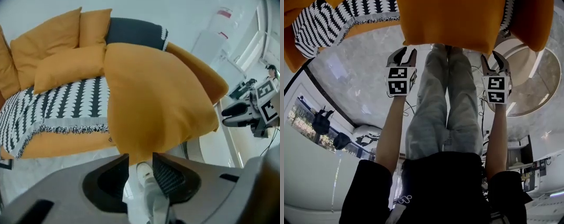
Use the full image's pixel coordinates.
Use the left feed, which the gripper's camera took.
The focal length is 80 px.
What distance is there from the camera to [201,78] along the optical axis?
35.8 cm

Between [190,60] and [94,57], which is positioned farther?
[190,60]

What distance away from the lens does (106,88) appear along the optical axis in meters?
0.290

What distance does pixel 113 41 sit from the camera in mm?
407

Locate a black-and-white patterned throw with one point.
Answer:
[57,112]

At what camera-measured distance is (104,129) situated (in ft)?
0.733

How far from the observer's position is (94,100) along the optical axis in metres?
0.255

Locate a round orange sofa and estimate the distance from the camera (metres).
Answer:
(198, 70), 0.363 metres

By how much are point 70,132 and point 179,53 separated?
723 mm

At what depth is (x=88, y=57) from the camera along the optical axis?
0.809 ft

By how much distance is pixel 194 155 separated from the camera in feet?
1.543

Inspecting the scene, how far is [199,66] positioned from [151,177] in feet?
2.344

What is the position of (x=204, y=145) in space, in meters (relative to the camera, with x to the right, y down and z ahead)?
(0.445, 0.228, 0.439)

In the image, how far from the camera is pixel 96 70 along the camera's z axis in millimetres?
273

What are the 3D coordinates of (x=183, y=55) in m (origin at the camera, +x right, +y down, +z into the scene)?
(0.288, -0.373, 0.424)

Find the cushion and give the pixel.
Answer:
[156, 96]

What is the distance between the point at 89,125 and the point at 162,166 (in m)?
0.227

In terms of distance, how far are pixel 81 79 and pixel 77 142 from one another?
0.833 feet

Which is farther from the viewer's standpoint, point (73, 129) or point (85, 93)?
point (85, 93)

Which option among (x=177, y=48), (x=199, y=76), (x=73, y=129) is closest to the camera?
(x=73, y=129)
